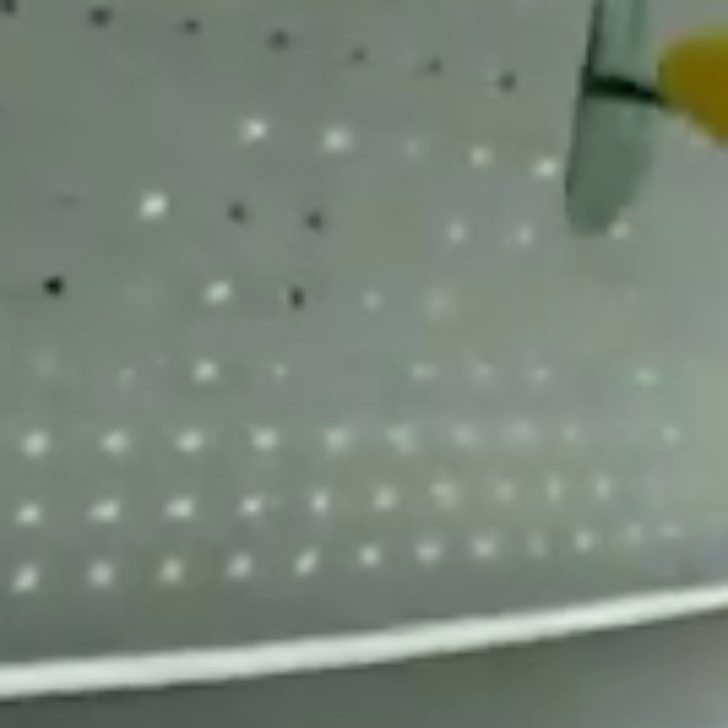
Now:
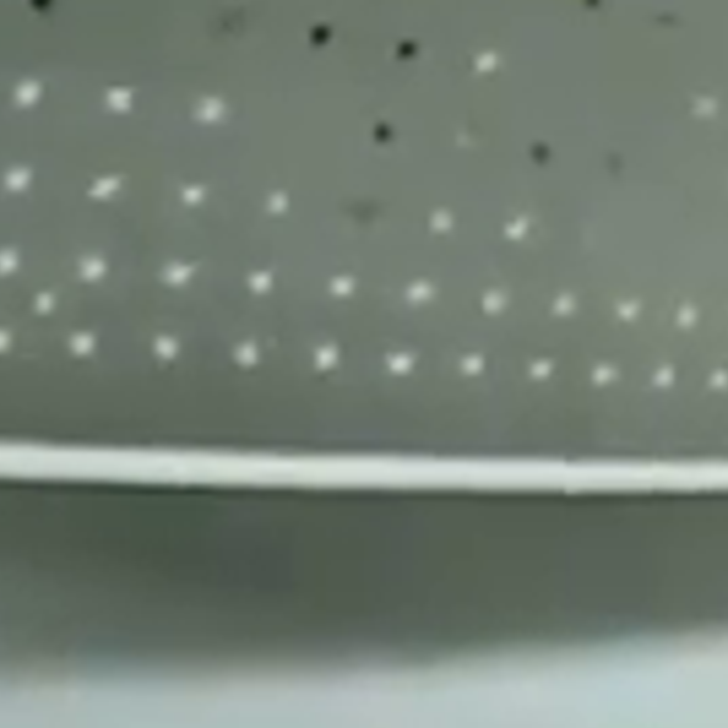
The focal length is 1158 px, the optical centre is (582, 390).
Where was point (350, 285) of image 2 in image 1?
out of view
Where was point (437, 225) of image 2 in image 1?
[43, 444]
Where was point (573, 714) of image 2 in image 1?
out of view
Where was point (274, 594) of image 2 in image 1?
out of view
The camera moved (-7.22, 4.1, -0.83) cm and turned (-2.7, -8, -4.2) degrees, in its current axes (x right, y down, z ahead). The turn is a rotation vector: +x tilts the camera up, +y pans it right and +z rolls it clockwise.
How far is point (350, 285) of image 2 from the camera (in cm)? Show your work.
Same point in image 1: out of view, so can't triangulate
Depth ≈ 35.0 cm
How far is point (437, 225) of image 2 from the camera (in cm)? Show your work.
Same point in image 1: (43, 444)
Lens distortion: too large to triangulate
Depth ≈ 35.1 cm
